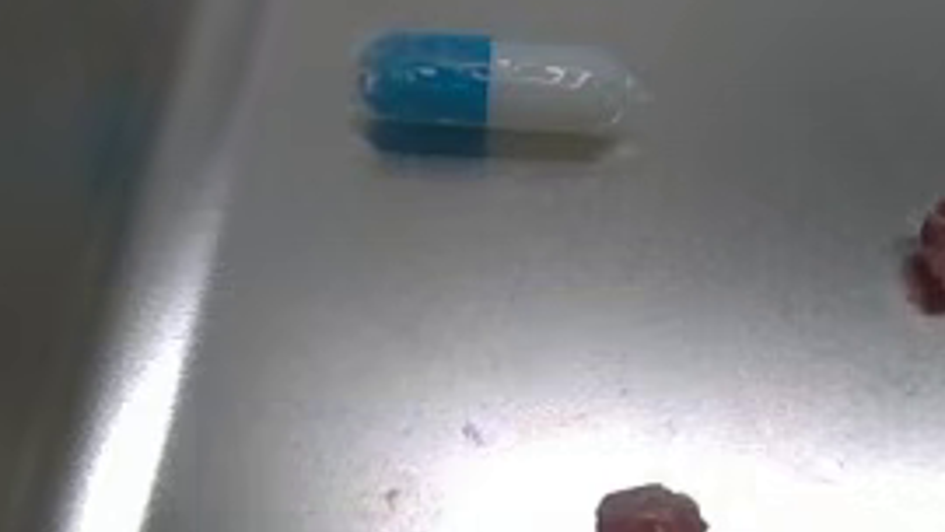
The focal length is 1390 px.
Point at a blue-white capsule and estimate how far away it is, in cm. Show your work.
Location: (428, 78)
Endpoints: (362, 75), (634, 91)
Size in pixels = √((634 - 362)² + (91 - 75)²) = 272 px
True size ≈ 2.2 cm
Distance = focal length × true size / size in pixels = 1390 × 2.2 / 272 = 11.2 cm
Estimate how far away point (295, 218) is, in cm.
11.2
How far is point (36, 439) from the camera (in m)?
0.102
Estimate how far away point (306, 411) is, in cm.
10.5
